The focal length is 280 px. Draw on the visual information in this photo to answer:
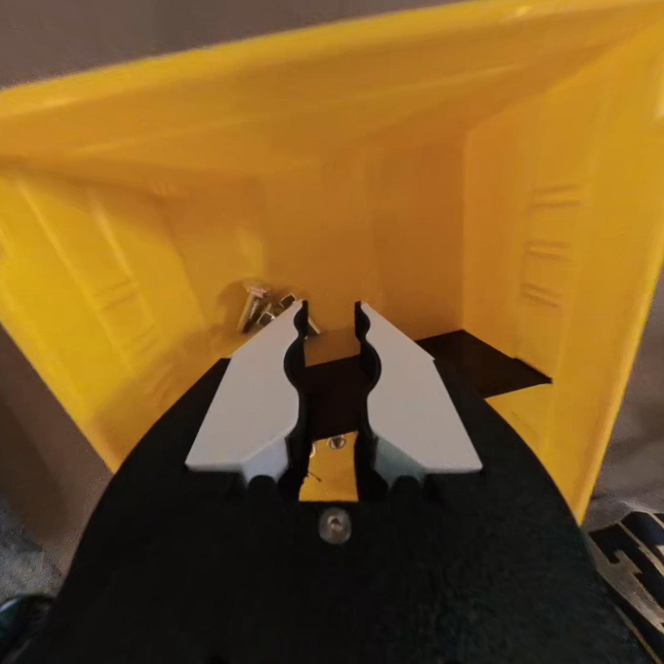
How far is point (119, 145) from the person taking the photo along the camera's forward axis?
88 mm

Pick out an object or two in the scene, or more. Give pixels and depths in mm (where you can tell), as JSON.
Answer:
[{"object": "yellow bin", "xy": [359, 150]}, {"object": "black panel", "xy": [481, 359], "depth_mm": 177}]

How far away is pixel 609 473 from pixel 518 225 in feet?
1.260

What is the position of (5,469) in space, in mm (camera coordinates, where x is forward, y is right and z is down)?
(217, -255, 107)

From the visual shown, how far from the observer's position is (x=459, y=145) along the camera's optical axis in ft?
0.550

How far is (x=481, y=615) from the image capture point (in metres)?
0.040

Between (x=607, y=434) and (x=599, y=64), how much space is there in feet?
0.501

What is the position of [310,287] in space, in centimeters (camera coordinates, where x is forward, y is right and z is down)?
(19.0, -1.5, -3.0)

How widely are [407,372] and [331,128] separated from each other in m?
0.102

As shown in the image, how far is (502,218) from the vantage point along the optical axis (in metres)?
0.155

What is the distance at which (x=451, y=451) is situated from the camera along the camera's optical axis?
0.066m

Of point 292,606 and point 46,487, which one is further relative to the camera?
point 46,487

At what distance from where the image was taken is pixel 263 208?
0.549 feet

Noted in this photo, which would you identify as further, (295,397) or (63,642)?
(295,397)

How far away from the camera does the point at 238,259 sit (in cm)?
17.7

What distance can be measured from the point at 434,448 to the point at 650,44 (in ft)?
0.453

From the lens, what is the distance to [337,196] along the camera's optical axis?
6.70 inches

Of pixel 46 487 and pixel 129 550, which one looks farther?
pixel 46 487
